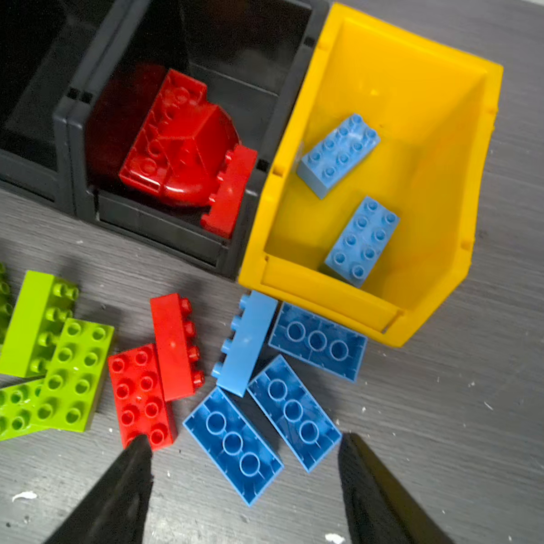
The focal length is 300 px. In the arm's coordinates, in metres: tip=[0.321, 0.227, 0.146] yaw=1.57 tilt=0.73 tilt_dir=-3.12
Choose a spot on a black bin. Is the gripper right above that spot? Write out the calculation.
Black bin: pixel (76, 141)
Going straight down, the gripper lands at: (249, 397)
Gap right in the image: about -0.100 m
Gap up in the image: about 0.142 m
Image right, in the arm's axes = (cos(yaw), sin(yaw)) = (cos(1.57), sin(1.57)) = (0.001, 1.000)
Image up, in the arm's axes = (-sin(yaw), cos(yaw)) = (-1.000, 0.001)
Move = gap right * image right + gap up * image up = -0.100 * (0.001, 1.000) + 0.142 * (-1.000, 0.001) = (-0.142, -0.100) m
Target = tip + move = (0.321, 0.227) + (-0.142, -0.100) = (0.179, 0.127) m
Length of the move = sqrt((-0.142)^2 + (-0.100)^2) = 0.174 m
Lined up (within 0.02 m)? 0.174 >= 0.02, so no
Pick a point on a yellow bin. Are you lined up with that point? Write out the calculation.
Yellow bin: pixel (434, 141)
Going straight down, the gripper lands at: (249, 397)
Gap right in the image: about 0.148 m
Gap up in the image: about 0.180 m
Image right, in the arm's axes = (cos(yaw), sin(yaw)) = (cos(1.57), sin(1.57)) = (0.001, 1.000)
Image up, in the arm's axes = (-sin(yaw), cos(yaw)) = (-1.000, 0.001)
Move = gap right * image right + gap up * image up = 0.148 * (0.001, 1.000) + 0.180 * (-1.000, 0.001) = (-0.180, 0.148) m
Target = tip + move = (0.321, 0.227) + (-0.180, 0.148) = (0.141, 0.375) m
Length of the move = sqrt((-0.180)^2 + 0.148^2) = 0.233 m
Lined up (within 0.02 m)? 0.233 >= 0.02, so no
